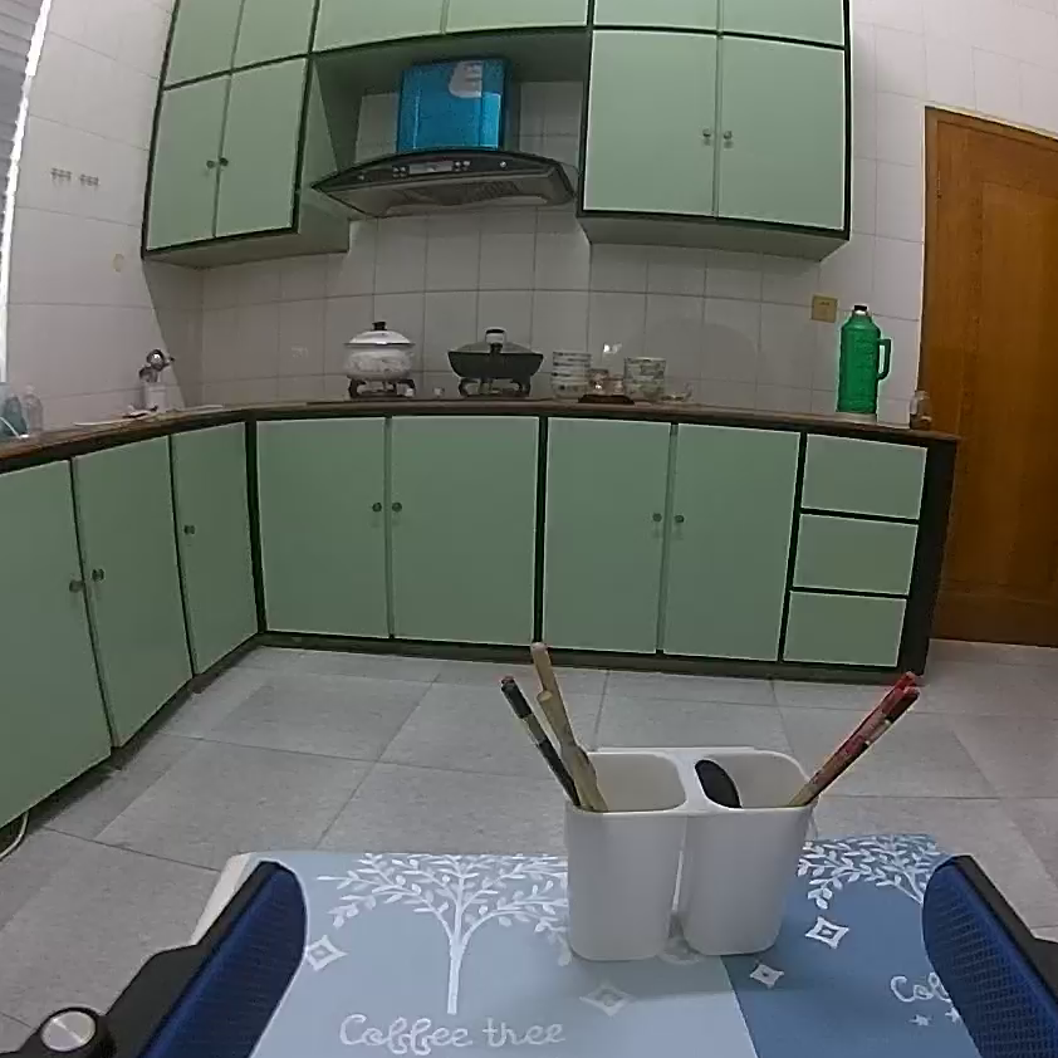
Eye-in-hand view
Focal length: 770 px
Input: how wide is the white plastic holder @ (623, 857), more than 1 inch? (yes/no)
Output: yes
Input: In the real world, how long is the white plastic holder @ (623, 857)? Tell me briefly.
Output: I make the white plastic holder @ (623, 857) about 5.5 inches.
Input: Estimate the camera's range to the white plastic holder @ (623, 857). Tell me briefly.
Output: Depth: 17.3 inches.
